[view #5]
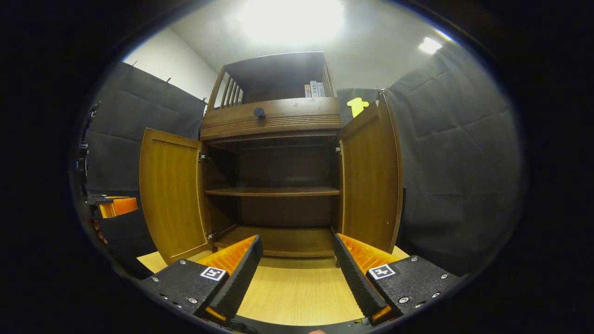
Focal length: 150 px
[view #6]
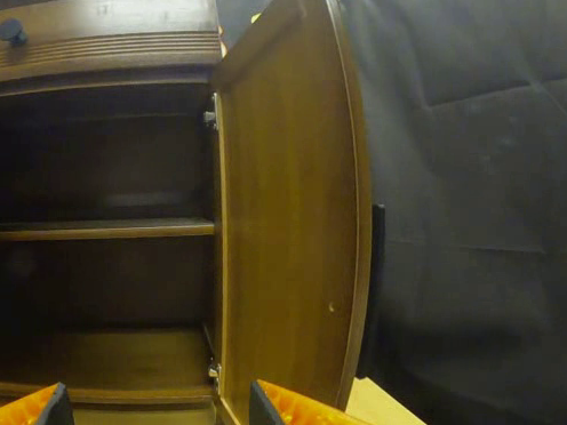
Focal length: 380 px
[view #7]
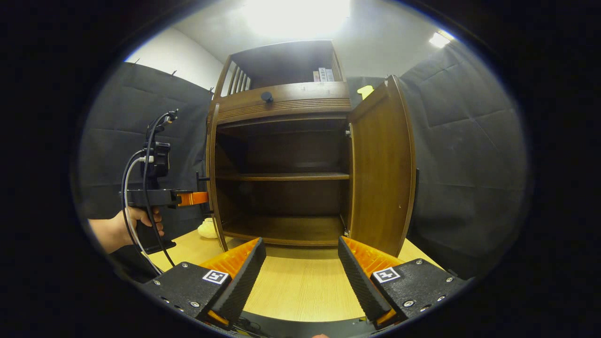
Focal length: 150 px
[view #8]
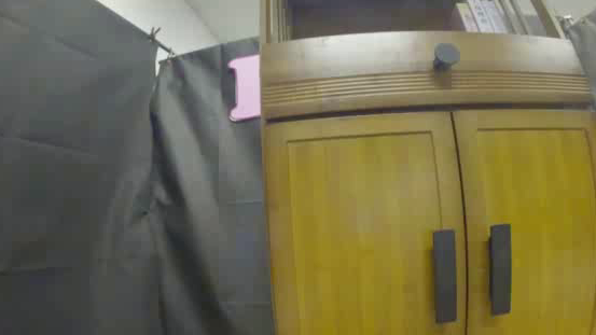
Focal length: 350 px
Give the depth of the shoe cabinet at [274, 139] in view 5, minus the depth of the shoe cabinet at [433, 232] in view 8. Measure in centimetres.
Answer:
17.2cm
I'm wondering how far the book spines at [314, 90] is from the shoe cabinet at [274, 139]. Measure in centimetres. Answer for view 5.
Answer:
47.1cm
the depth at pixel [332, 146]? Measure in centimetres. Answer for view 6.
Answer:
22.2cm
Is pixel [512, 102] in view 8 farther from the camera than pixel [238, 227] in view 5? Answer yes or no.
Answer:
no
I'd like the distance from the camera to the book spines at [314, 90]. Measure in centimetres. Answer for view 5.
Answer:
71.0cm
